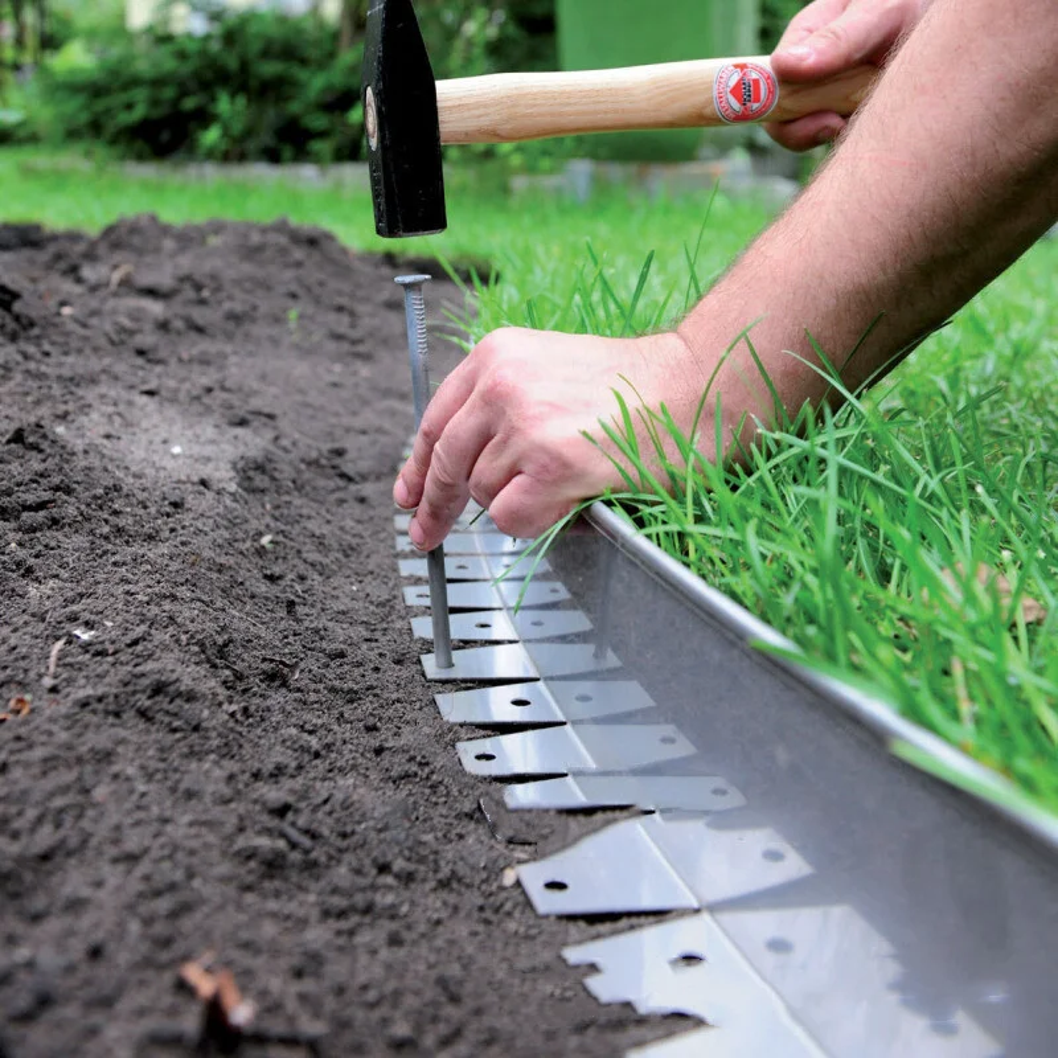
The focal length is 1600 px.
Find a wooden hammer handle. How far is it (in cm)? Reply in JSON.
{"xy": [635, 101], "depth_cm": 87.0}
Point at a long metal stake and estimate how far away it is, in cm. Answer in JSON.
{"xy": [421, 402], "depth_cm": 78.8}
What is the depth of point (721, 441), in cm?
72.3
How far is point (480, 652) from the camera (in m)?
0.815
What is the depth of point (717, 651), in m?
0.640
